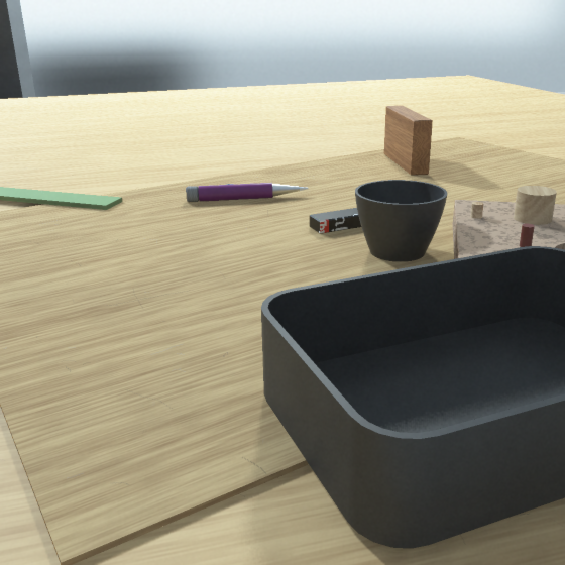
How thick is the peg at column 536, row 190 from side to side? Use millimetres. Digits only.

23

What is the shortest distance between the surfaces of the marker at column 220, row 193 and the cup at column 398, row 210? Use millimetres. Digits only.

116

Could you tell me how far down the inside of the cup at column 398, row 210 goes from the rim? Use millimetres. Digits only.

34

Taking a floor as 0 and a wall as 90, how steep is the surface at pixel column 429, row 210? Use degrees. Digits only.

82

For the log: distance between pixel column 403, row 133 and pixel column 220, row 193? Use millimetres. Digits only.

191

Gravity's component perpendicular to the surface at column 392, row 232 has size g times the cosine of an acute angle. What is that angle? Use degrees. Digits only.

74

